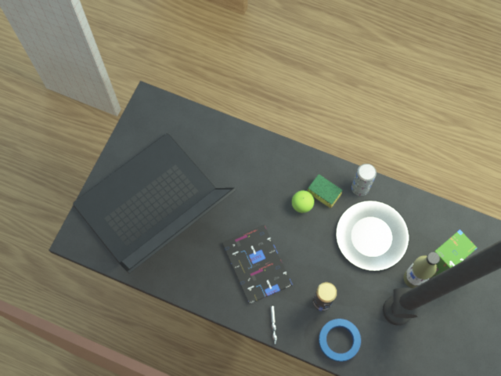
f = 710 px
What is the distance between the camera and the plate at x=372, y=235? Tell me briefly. The camera is 207 centimeters from the plate at x=372, y=235.
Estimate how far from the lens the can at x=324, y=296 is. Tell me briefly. 187 centimeters from the camera.
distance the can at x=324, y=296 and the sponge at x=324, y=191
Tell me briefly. I get 34 centimeters.
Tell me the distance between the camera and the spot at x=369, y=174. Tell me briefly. Approximately 199 centimeters.
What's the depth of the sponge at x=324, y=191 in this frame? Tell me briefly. It's roughly 208 centimeters from the lens.
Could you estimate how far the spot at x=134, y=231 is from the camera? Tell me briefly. I'd say 206 centimeters.
